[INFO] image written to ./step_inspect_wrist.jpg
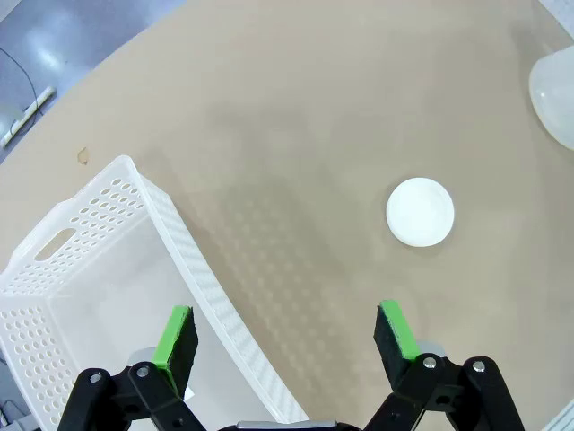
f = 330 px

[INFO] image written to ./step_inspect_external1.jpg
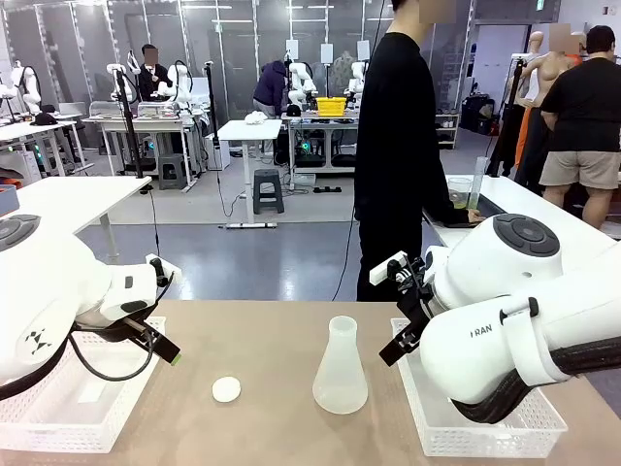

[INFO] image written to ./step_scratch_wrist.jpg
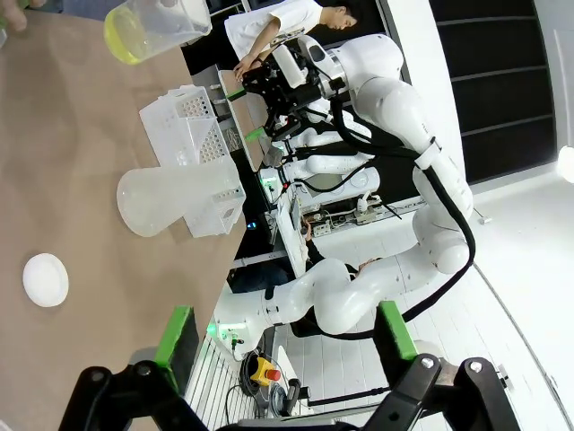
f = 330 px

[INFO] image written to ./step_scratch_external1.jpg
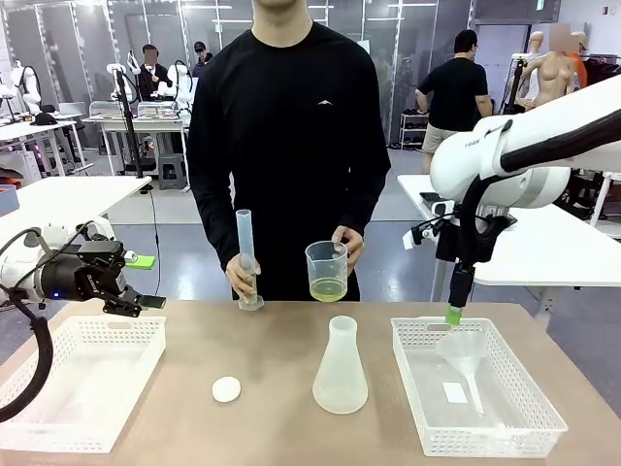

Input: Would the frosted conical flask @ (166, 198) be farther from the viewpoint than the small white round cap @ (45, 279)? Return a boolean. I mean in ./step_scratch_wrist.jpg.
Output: True
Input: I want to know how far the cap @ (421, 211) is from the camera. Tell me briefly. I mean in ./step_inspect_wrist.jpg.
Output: That's 9.2 inches.
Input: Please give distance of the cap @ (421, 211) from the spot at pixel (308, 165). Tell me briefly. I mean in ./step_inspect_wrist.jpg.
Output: About 3.8 inches, straight-line.
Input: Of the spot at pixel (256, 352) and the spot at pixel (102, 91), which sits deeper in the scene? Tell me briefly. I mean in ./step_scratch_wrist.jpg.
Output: The spot at pixel (256, 352) is the farther one.
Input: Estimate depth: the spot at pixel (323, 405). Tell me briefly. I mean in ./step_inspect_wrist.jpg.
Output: Close to 9.1 inches.
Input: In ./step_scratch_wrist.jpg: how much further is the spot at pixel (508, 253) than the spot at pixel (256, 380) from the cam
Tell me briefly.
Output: Around 94.4 inches, I think.
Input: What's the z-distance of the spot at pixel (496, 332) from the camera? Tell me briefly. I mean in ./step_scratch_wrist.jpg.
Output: Depth: 101.3 inches.
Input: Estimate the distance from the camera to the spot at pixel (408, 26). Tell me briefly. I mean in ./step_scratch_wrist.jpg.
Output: About 146.1 inches from the camera.
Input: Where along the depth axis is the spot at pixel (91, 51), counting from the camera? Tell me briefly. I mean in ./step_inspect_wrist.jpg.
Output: About 46.7 inches.
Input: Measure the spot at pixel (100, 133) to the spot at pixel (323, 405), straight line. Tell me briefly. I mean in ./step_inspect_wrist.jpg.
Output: I get 12.7 inches.
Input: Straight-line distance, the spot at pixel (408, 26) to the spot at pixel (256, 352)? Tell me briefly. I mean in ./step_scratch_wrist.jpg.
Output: Best guess: 177.2 inches.
